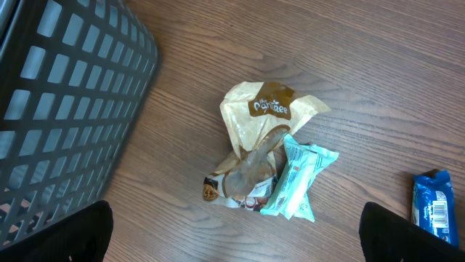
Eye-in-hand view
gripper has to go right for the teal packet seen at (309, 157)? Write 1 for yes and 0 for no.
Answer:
1
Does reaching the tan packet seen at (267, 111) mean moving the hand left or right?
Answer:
right
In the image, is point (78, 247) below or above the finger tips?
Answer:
below
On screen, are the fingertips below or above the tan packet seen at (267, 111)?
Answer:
below
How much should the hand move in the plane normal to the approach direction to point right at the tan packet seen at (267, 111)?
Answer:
right by 4.4 cm and down by 4.1 cm
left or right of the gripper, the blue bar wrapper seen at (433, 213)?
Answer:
right
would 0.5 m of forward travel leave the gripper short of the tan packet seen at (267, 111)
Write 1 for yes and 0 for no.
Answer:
0
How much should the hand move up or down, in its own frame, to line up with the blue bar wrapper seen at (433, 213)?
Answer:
down by 16.9 cm
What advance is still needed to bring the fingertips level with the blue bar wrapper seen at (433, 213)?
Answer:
17.0 cm
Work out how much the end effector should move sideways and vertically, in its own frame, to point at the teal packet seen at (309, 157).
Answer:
right by 10.7 cm and down by 10.7 cm
